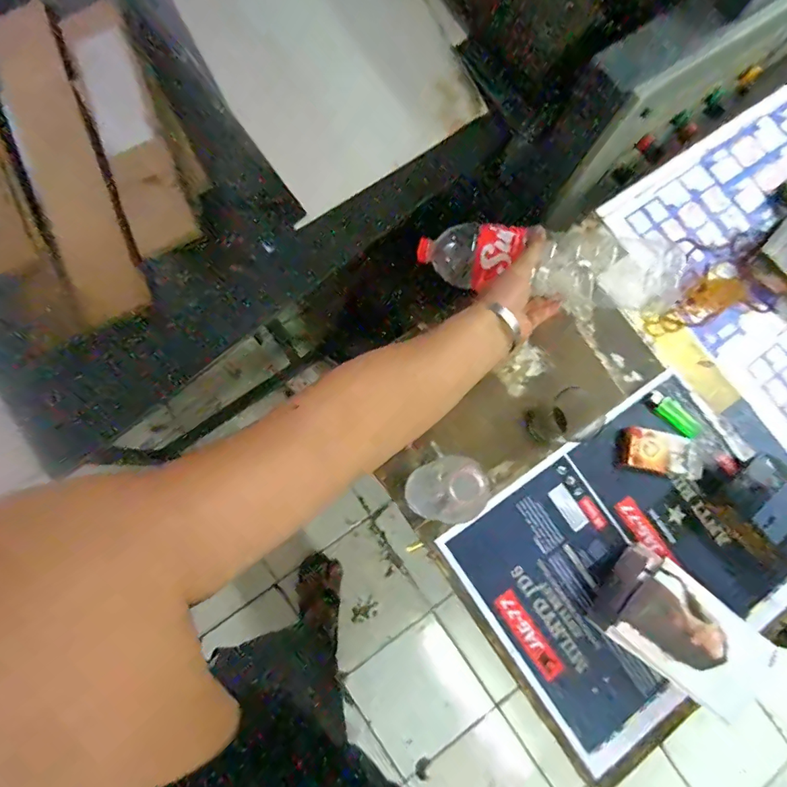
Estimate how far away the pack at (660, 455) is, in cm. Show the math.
Opposite edges: (618, 444), (702, 461)
Real size ~ 11.4 cm
Size in the image = sqrt((702 - 618)**2 + (461 - 444)**2) = 86 px
Focal length ~ 470 px
Depth = focal length * real size / size in the image = 470 * 11.4 / 86 = 62.3 cm
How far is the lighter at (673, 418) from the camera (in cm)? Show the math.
Opposite edges: (650, 393), (699, 434)
Real size ~ 8.9 cm
Size in the image = sqrt((699 - 650)**2 + (434 - 393)**2) = 64 px
Depth = focal length * real size / size in the image = 470 * 8.9 / 64 = 65.4 cm
